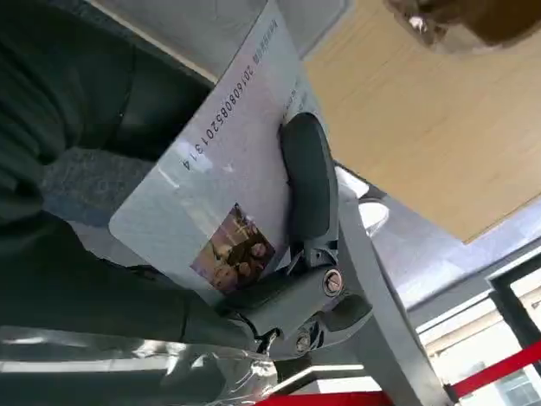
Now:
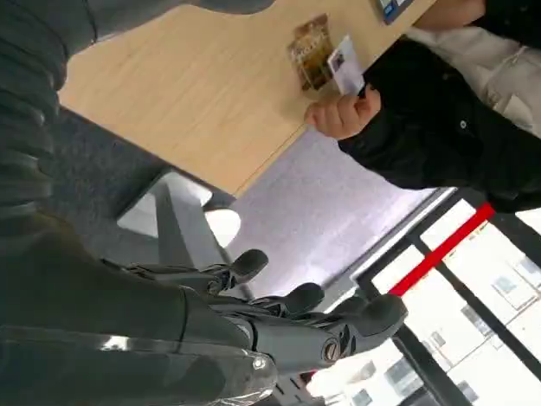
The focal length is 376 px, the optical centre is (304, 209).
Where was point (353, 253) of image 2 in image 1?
[495, 254]
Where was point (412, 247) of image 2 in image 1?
out of view
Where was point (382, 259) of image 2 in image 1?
[529, 262]
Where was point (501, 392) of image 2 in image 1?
out of view
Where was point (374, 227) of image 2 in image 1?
[526, 230]
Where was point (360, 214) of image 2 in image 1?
[514, 216]
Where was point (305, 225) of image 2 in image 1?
hidden
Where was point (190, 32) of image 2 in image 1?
[514, 92]
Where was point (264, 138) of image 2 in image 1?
[524, 190]
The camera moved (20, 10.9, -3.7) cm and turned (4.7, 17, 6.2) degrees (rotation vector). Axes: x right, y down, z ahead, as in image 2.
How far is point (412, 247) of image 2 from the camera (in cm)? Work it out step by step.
In image 1: out of view, so can't triangulate
Estimated depth: about 343.5 cm
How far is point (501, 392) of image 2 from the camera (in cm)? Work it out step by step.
In image 1: out of view, so can't triangulate
Estimated depth: about 264.6 cm
